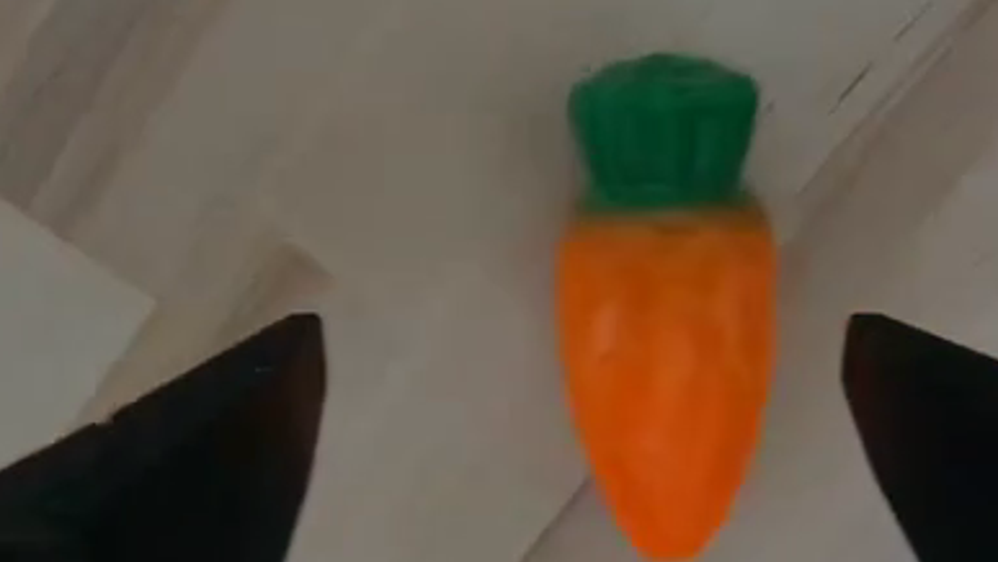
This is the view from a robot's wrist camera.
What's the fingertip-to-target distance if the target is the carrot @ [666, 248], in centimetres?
The fingertips are 3.3 centimetres from the carrot @ [666, 248].
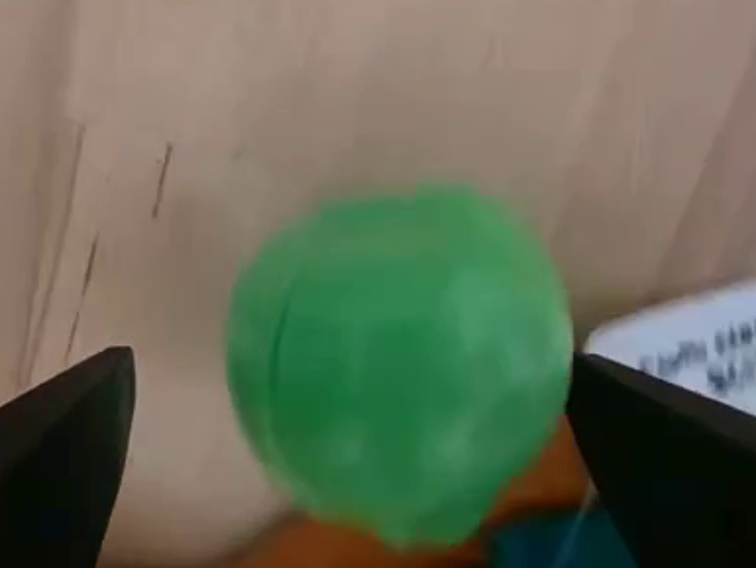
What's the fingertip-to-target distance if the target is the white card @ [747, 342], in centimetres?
The fingertips are 7.5 centimetres from the white card @ [747, 342].
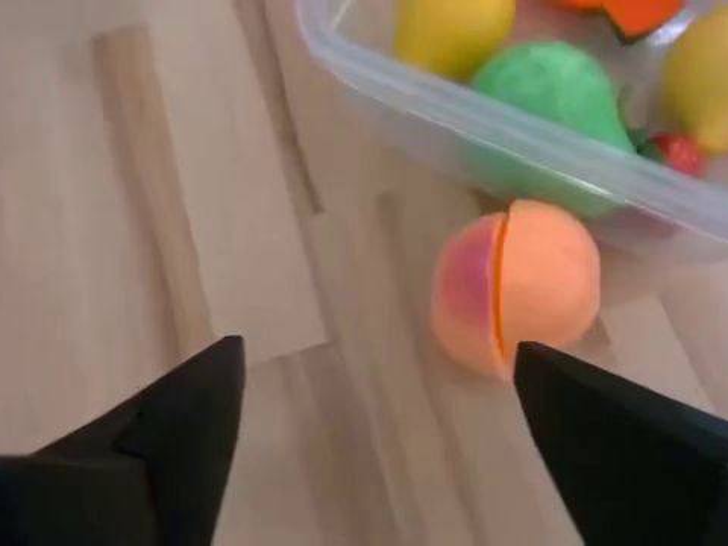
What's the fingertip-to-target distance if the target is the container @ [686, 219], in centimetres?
The fingertips are 9.2 centimetres from the container @ [686, 219].
